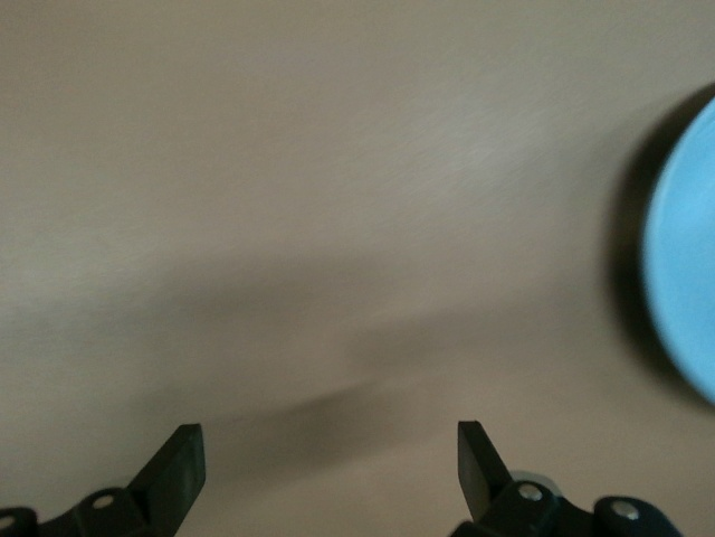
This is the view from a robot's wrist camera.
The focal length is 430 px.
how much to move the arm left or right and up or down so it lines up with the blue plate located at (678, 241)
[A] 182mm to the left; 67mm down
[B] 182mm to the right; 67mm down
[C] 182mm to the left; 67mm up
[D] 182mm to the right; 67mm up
[D]
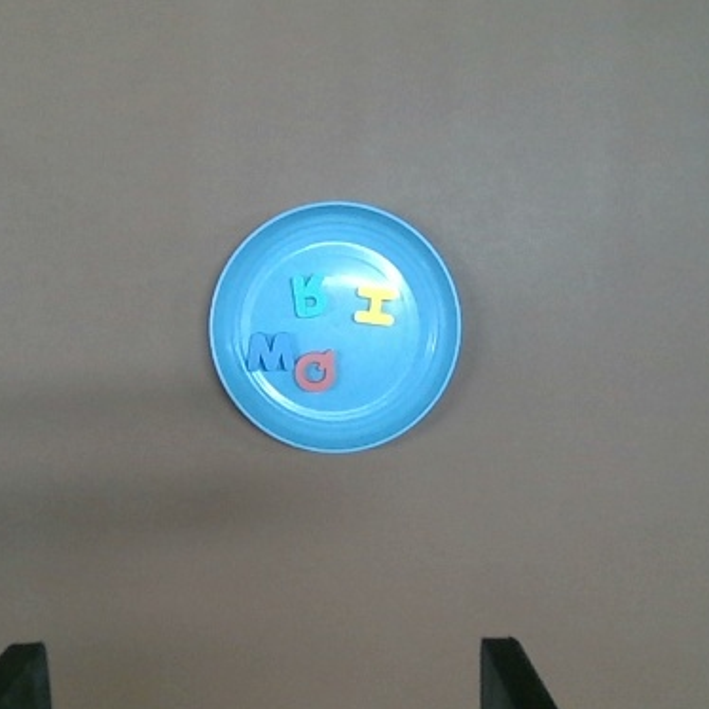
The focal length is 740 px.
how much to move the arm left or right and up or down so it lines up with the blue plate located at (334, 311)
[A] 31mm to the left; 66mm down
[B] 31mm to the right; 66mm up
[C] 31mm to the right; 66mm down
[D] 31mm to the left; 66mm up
[B]
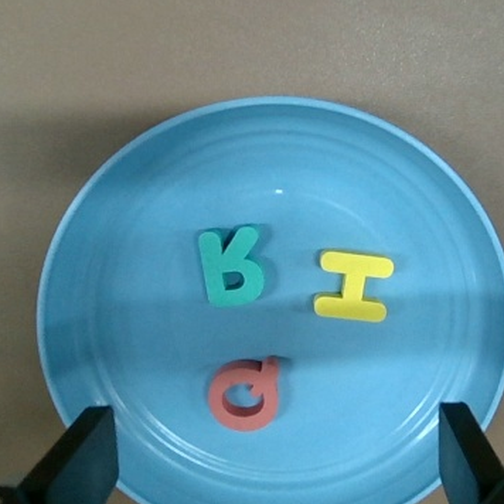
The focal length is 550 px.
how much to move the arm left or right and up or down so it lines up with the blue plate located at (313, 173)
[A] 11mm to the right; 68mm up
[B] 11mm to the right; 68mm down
[A]
